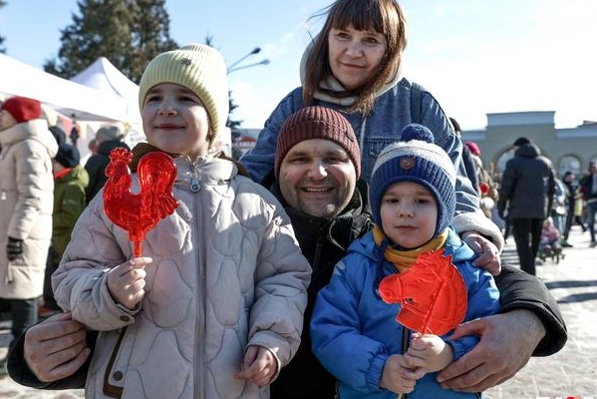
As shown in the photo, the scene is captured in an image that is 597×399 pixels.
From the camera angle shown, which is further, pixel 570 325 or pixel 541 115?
pixel 541 115

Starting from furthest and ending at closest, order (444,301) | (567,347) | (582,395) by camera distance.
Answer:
(567,347), (582,395), (444,301)

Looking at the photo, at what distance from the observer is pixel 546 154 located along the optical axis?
4265 cm

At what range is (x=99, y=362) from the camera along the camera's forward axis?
4.82 ft

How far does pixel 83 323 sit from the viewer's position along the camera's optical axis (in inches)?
57.2

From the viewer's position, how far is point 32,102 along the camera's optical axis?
4.22 metres

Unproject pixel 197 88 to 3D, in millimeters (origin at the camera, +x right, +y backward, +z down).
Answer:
(-351, -1689, -388)

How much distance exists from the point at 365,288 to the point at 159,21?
36.3m

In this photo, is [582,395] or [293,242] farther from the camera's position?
[582,395]

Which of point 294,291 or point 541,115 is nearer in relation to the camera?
point 294,291

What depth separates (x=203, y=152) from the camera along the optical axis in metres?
1.76

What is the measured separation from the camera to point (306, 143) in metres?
1.84

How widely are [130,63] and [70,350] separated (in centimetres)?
3185

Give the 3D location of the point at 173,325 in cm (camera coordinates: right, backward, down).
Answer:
(-38, -145, 38)

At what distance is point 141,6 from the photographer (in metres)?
33.9

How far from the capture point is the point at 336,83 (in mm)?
2201

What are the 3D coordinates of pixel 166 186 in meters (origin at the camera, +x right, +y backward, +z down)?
(-0.39, -1.43, -0.04)

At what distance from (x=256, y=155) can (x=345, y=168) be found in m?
0.61

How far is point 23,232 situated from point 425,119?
3.52 m

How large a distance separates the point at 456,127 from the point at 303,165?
182 inches

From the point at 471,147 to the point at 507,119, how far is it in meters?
38.2

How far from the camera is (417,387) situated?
1.56 meters

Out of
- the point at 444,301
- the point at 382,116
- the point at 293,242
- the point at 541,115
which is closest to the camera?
the point at 444,301
